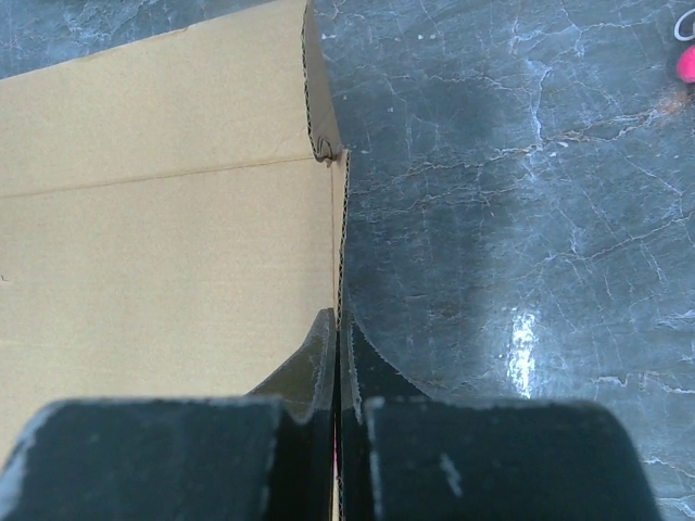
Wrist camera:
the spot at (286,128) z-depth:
19.1 centimetres
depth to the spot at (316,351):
10.5 centimetres
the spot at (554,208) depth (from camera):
22.5 centimetres
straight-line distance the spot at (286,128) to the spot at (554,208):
14.6 centimetres
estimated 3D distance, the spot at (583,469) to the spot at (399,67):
25.6 centimetres
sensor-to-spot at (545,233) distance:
22.6 centimetres
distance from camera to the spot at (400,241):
25.0 centimetres
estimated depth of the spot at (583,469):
3.1 centimetres
